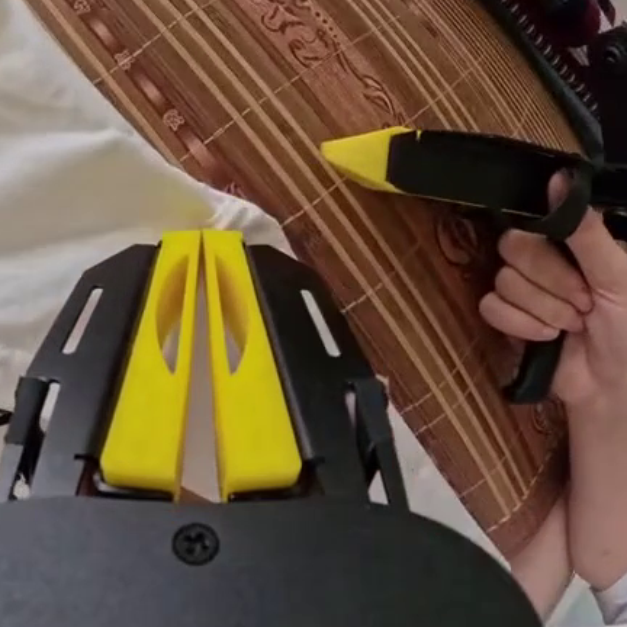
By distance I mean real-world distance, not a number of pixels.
Q1. Calculate the distance from the point at x=410, y=367 to the point at x=161, y=203.
A1. Roughly 19.3 centimeters.

Q2. I'd like the distance from the camera to the point at x=410, y=367.
A2. 28.4 centimeters.

Q3. How far apart are the point at x=225, y=83 and the point at x=334, y=174 in real space, point to point?
A3. Roughly 8.7 centimeters.

Q4. What's the camera's distance to the point at x=225, y=83?
A4. 21.5 centimeters, roughly.

Q5. Tell me the distance from the camera to the point at x=161, y=203.
A5. The depth is 19.8 centimeters.

Q6. distance from camera to the point at x=334, y=174?
A6. Maybe 24.5 centimeters.

